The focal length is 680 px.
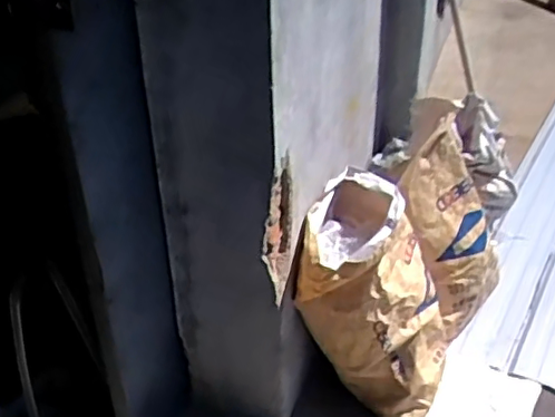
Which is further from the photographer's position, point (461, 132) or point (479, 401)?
point (461, 132)

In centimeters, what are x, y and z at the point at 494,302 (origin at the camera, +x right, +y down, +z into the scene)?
(70.2, 30.5, 220.4)

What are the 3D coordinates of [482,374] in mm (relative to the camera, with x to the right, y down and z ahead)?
(585, 474, 1944)

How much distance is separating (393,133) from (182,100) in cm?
114.7

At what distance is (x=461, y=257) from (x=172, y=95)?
3.210ft

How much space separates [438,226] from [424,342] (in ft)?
1.10

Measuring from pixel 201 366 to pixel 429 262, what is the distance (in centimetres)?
66.9

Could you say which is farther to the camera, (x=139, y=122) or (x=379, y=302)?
(x=379, y=302)

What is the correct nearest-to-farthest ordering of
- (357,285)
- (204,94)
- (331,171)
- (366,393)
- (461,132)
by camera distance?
(204,94) < (357,285) < (366,393) < (331,171) < (461,132)

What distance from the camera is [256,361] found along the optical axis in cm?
166.7

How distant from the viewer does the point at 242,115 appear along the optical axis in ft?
4.36

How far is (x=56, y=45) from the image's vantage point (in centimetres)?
109.1

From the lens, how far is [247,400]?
173.2cm

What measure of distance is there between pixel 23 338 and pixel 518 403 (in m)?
1.29

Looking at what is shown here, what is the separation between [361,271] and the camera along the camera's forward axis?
4.867 feet

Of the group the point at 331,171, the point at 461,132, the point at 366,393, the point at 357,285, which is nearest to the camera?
the point at 357,285

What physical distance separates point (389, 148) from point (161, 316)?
1.10 m

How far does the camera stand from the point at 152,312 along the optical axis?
1.56 m

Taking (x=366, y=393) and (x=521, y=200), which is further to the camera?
(x=521, y=200)

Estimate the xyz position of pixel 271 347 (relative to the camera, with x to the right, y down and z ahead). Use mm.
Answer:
(-15, 337, 1640)

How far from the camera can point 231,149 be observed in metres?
1.40

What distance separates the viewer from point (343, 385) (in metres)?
1.75

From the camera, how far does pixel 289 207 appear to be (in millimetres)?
1484
